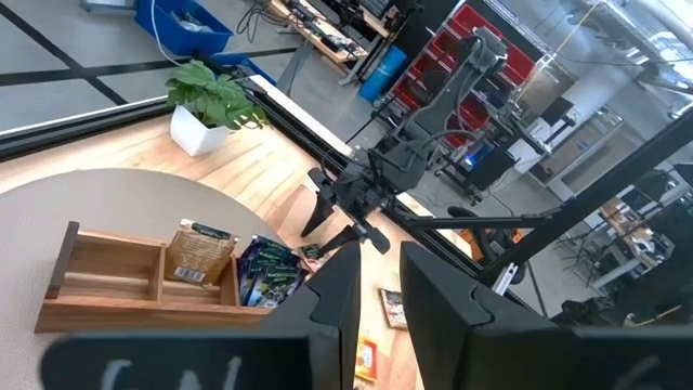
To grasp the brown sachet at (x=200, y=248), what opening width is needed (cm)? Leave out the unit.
6.5
